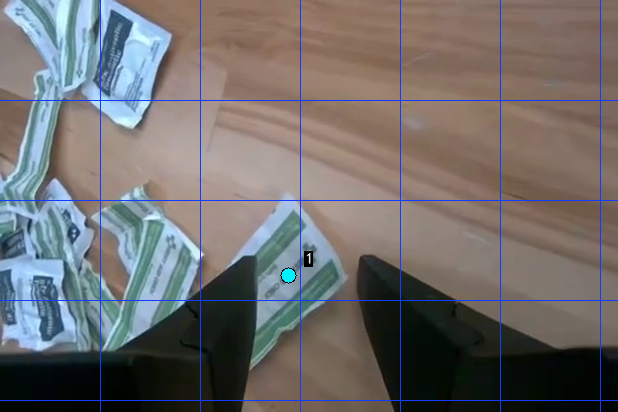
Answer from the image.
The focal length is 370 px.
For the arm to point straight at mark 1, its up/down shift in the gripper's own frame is 0.7 centimetres down.
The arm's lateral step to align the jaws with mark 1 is 0.7 centimetres left.
